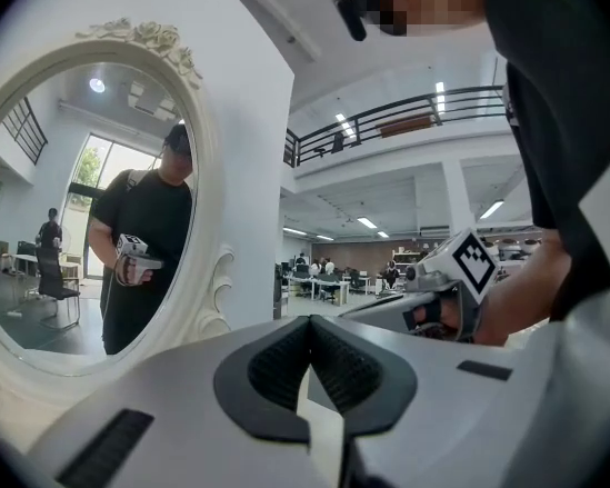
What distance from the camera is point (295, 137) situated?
10.301ft

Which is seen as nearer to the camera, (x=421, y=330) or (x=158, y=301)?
(x=421, y=330)

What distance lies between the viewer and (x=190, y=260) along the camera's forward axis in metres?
0.257

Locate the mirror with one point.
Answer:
(66, 202)

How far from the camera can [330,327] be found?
9.0 centimetres

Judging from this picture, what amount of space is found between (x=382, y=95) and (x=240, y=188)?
14.599 feet

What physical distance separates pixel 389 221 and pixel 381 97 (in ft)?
10.871

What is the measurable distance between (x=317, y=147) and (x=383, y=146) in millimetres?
1488

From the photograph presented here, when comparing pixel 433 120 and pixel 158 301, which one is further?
pixel 433 120

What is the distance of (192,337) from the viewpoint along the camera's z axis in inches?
9.74

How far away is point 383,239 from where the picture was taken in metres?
5.054

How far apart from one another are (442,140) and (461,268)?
2492mm

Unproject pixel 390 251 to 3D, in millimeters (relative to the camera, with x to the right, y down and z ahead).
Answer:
(2647, 251, 4830)

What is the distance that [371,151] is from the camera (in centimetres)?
210.2

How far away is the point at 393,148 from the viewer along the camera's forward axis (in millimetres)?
1920

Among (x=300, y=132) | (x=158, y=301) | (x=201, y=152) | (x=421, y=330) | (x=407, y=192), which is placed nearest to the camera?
(x=421, y=330)

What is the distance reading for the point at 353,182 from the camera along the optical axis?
250.2 cm

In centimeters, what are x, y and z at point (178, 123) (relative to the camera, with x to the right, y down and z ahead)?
(-25.8, -24.0, 24.6)
